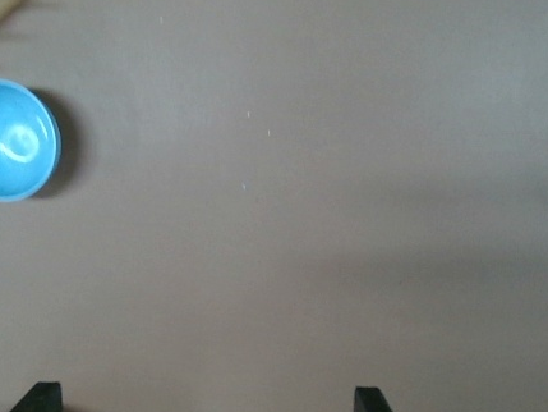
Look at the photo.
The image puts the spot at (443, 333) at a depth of 628 mm.
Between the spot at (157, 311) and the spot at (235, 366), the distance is 124 mm.
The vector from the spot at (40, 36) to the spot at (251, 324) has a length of 437 mm.
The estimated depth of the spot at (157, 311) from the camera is 626 mm.
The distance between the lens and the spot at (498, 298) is 622 mm.
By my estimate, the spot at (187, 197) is 607 mm from the camera.
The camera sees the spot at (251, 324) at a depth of 628 mm.
